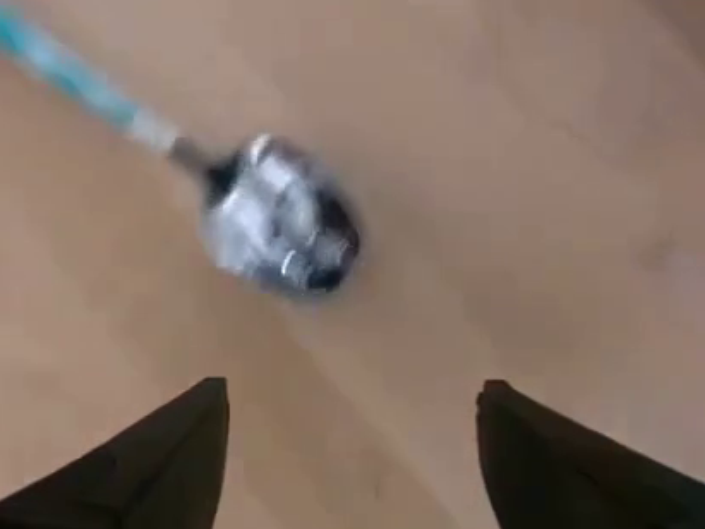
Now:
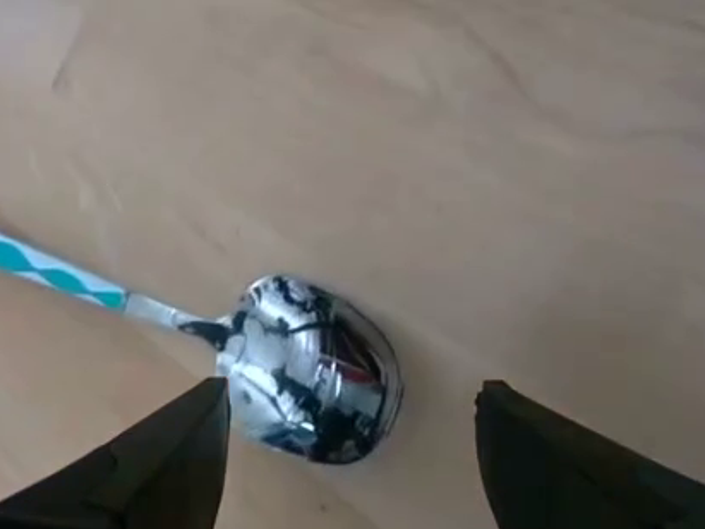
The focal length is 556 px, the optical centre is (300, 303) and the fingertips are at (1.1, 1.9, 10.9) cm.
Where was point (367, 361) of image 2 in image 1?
[353, 236]
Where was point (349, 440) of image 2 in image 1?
[319, 288]
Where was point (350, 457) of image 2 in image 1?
[309, 294]
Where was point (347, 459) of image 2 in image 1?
[304, 295]
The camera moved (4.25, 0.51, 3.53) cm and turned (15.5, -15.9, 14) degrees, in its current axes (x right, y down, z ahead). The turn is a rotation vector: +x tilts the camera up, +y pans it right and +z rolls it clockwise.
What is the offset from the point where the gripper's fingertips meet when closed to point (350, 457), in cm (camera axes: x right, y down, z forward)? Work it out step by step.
Same point in image 1: (309, 294)
Lens distortion: small
Without the rotation = (309, 294) rotated by (-15.5, 15.9, -14) degrees = (487, 428)
Parallax in x = 487 - 350 = 137 px
Pixels from centre = 487 - 300 = 187 px
Depth = (focal length * move right - pixels from centre * move ahead) / parallax = (556 * 4.25 - 187 * 3.53) / 137 = (2363 - 660.11) / 137 = 1702.89 / 137 = 12.4 cm
Right of the camera = (x - centre x) * depth / focal length = (350 - 300) * 12.4 / 556 = 1.1 cm
Down from the camera = (y - centre y) * depth / focal length = (457 - 303) * 12.4 / 556 = 3.4 cm
From the fingertips = (right, down, depth) - fingertips = (1.1, 3.4, 12.4) - (1.1, 1.9, 10.9) = (0.0, 1.5, 1.5) cm
Between the fingers? no
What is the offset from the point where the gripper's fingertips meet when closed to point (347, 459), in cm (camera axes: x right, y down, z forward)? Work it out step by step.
Same point in image 1: (304, 295)
Lens distortion: small
Without the rotation = (304, 295) rotated by (-15.5, 15.9, -14) degrees = (482, 430)
Parallax in x = 482 - 347 = 135 px
Pixels from centre = 482 - 300 = 182 px
Depth = (focal length * move right - pixels from centre * move ahead) / parallax = (556 * 4.25 - 182 * 3.53) / 135 = (2363 - 642.46) / 135 = 1720.54 / 135 = 12.7 cm
Right of the camera = (x - centre x) * depth / focal length = (347 - 300) * 12.7 / 556 = 1.1 cm
Down from the camera = (y - centre y) * depth / focal length = (459 - 303) * 12.7 / 556 = 3.6 cm
From the fingertips = (right, down, depth) - fingertips = (1.1, 3.6, 12.7) - (1.1, 1.9, 10.9) = (0.0, 1.7, 1.8) cm
Between the fingers? no
